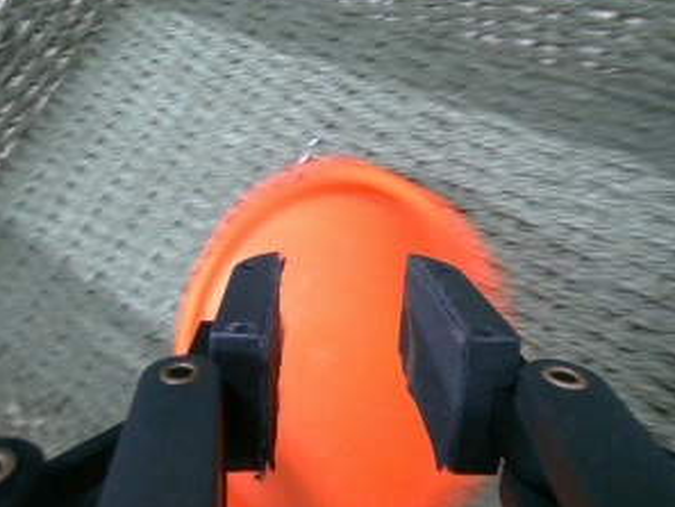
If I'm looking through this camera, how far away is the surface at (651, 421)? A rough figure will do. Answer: 185 millimetres.
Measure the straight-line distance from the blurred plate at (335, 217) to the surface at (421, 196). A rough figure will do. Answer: 38 millimetres.
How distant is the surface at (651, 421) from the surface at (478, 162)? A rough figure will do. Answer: 120 millimetres.
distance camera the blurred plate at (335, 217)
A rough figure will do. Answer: 222 millimetres.
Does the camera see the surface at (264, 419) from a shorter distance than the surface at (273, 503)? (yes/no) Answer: Yes.
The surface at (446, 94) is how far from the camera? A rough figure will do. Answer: 242 millimetres.
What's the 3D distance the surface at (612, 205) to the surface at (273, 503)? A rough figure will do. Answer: 180 millimetres.
